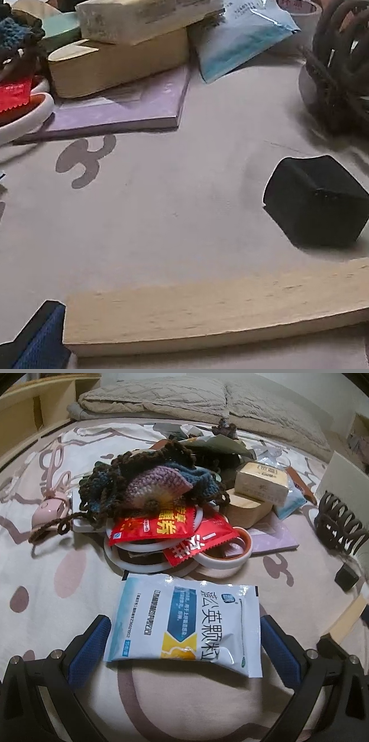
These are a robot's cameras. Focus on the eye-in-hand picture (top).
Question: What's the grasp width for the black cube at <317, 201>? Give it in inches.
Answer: It's about 1.5 in across.

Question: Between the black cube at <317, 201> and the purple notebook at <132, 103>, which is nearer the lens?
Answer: the black cube

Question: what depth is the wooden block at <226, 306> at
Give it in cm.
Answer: I'd estimate 9.9 cm.

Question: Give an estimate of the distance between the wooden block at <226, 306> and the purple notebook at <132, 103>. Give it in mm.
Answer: My estimate is 122 mm.

